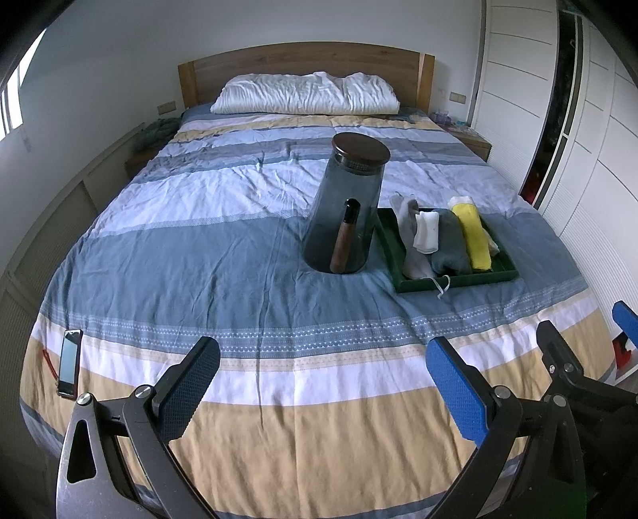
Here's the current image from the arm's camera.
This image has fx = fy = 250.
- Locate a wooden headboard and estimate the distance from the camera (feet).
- (x=302, y=60), 4.5 ft
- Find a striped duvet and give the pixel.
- (x=207, y=255)
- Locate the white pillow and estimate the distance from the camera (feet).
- (x=304, y=93), 4.0 ft
